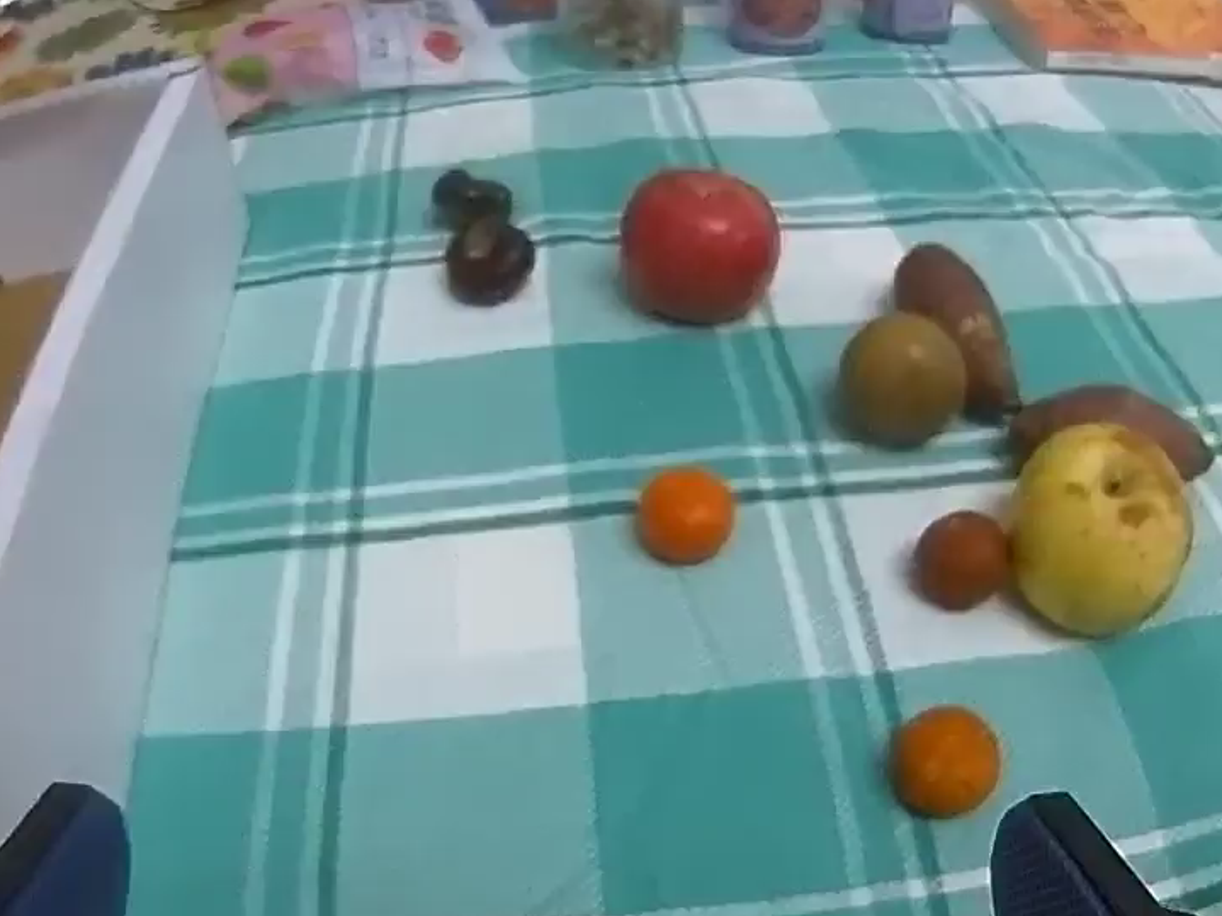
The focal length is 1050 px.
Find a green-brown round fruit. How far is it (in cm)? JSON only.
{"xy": [903, 373], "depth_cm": 35.8}
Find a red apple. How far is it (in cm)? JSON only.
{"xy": [704, 242], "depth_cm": 40.9}
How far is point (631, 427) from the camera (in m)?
0.402
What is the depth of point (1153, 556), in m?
0.284
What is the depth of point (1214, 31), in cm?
59.7
